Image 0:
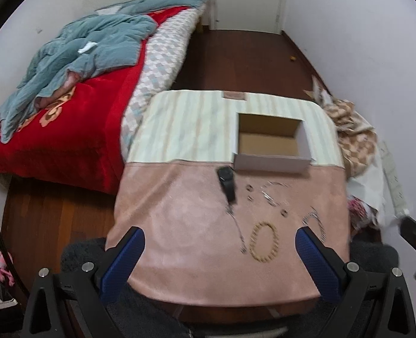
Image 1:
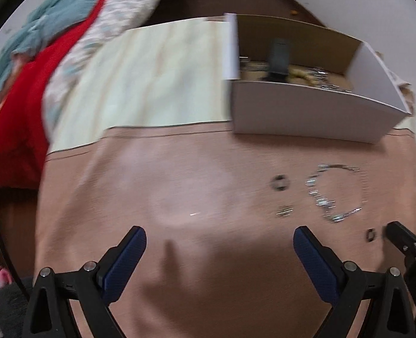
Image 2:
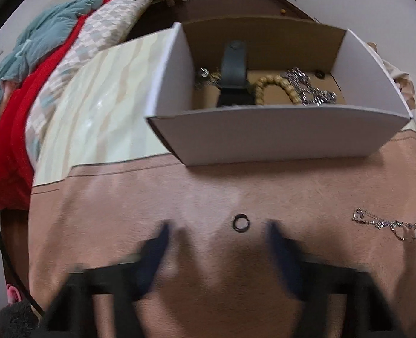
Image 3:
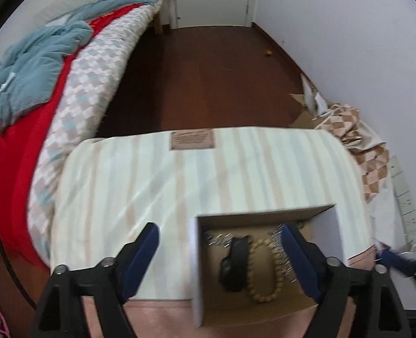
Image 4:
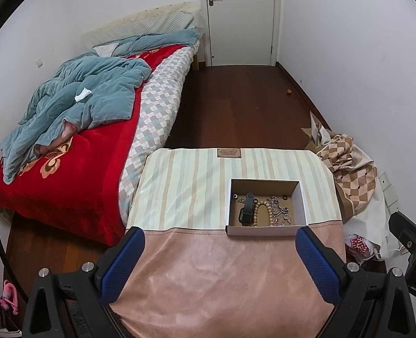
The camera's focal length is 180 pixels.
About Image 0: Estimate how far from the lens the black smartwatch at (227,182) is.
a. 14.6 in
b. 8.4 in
a

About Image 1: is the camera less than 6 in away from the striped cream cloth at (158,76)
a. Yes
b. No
b

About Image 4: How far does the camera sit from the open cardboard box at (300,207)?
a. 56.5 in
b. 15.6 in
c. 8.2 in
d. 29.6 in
b

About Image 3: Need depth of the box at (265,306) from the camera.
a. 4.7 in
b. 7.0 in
b

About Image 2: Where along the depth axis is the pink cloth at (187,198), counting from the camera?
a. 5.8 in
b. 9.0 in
a

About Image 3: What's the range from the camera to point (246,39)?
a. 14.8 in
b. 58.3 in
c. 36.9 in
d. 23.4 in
b

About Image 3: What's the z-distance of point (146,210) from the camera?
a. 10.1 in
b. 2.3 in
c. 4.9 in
a

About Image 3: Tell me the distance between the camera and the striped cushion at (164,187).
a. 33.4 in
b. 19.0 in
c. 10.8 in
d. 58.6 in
c

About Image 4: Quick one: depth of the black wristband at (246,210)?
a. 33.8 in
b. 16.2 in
b

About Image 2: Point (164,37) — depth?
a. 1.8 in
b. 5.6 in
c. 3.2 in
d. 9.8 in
d

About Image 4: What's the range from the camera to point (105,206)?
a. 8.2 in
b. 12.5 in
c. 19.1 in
c

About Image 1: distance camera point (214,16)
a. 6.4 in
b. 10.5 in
b

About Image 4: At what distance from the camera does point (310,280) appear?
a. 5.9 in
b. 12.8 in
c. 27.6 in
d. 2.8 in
b

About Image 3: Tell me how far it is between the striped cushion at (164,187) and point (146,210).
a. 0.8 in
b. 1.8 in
b

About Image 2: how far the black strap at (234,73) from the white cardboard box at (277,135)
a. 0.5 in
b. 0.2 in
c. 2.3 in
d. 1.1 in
c

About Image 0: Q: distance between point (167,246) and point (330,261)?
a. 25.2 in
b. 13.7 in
b

